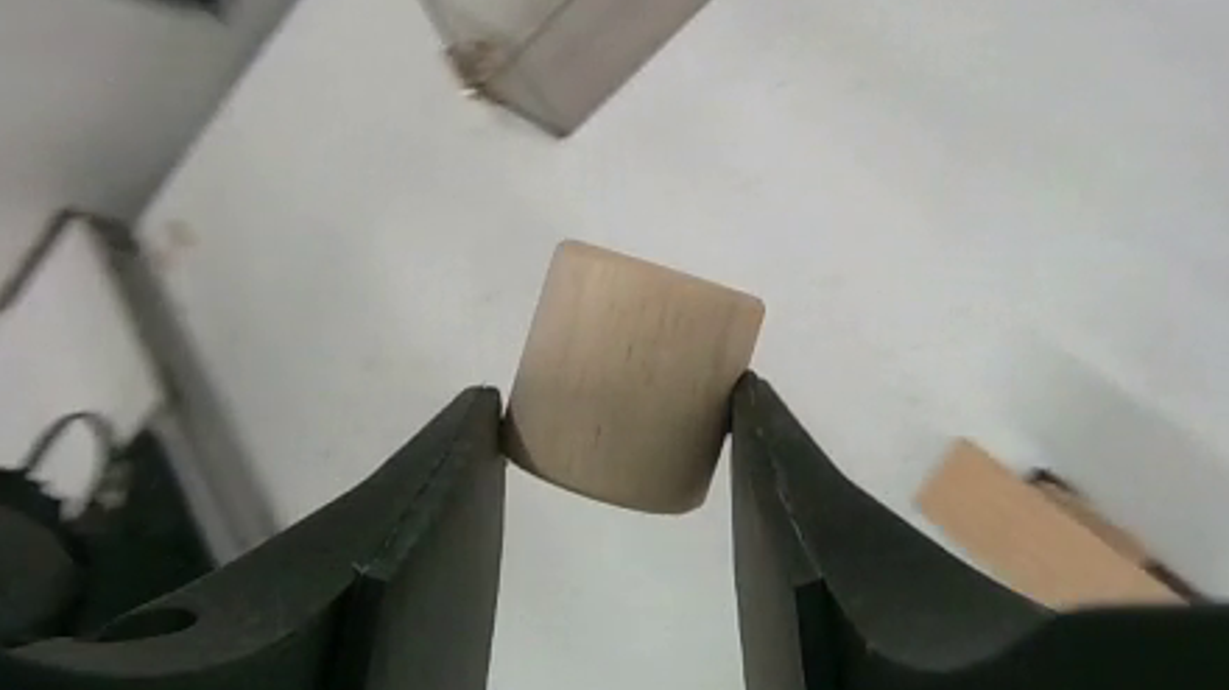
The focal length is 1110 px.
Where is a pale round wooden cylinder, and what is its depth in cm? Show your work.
Position in the image: (638, 353)
Edge pixels: (592, 494), (664, 268)
Apparent size = √((664 - 592)² + (494 - 268)²) = 237 px
Actual size ≈ 3.0 cm
Distance from the camera = focal length · actual size / apparent size = 1110 · 3.0 / 237 = 14.1 cm
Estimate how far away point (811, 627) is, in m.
0.073
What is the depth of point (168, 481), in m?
0.599
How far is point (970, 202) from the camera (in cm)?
40.5
